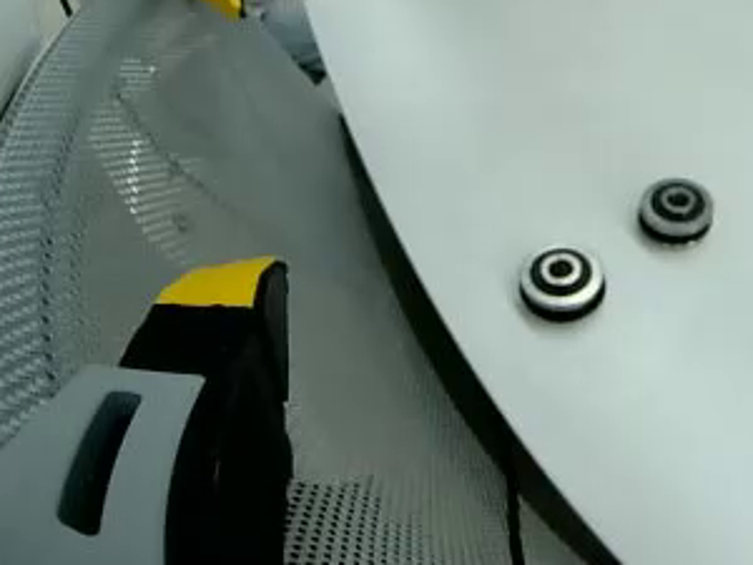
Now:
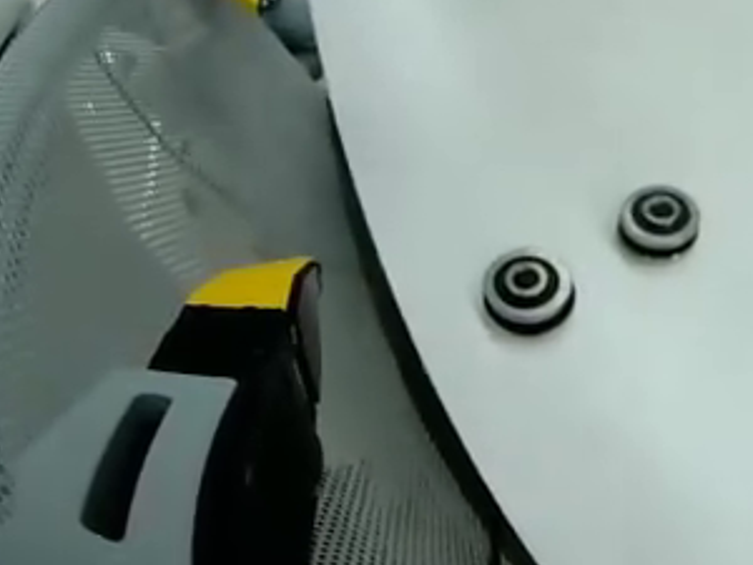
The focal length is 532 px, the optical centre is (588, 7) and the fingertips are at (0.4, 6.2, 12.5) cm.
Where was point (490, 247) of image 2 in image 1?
[522, 240]
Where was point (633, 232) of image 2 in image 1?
[653, 221]
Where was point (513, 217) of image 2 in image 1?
[537, 211]
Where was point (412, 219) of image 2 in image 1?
[438, 217]
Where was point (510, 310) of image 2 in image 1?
[546, 298]
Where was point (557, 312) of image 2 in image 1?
[590, 300]
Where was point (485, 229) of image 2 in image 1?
[513, 223]
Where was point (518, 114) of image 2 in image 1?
[530, 116]
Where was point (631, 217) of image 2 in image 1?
[650, 207]
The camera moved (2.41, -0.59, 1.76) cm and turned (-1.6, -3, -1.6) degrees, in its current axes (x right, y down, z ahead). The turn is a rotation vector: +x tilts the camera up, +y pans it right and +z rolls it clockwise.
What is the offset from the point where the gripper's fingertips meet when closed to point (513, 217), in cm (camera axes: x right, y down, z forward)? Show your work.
Match in image 1: (537, 211)
Lens distortion: small
Corrected for the turn = (537, 211) rotated by (1.6, 3, 1.6) degrees = (560, 192)
Parallax in x = 560 - 513 = 47 px
Pixels from centre = 560 - 588 = -28 px
Depth = (focal length × move right - pixels from centre × move ahead) / parallax = (532 × 2.41 - (-28) × 1.76) / 47 = (1282.12 - (-49.28)) / 47 = 1331.4 / 47 = 28.3 cm
Right of the camera ≈ -4.3 cm
Down from the camera ≈ 11.9 cm
Offset = (right, down, depth) - fingertips = (-4.3, 11.9, 28.3) - (0.4, 6.2, 12.5) = (-4.7, 5.7, 15.8) cm
Between the fingers? no
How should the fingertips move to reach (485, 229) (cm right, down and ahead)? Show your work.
Match in image 1: (513, 223)
Lens distortion: large, but it has little effect on this depth
Corrected for the turn = (513, 223) rotated by (1.6, 3, 1.6) degrees = (536, 203)
Parallax in x = 536 - 485 = 51 px
Pixels from centre = 536 - 588 = -52 px
Depth = (focal length × move right - pixels from centre × move ahead) / parallax = (532 × 2.41 - (-52) × 1.76) / 51 = (1282.12 - (-91.52)) / 51 = 1373.64 / 51 = 26.9 cm
Right of the camera ≈ -5.6 cm
Down from the camera ≈ 12.1 cm
Offset = (right, down, depth) - fingertips = (-5.6, 12.1, 26.9) - (0.4, 6.2, 12.5) = (-6.0, 5.9, 14.4) cm
Between the fingers? no
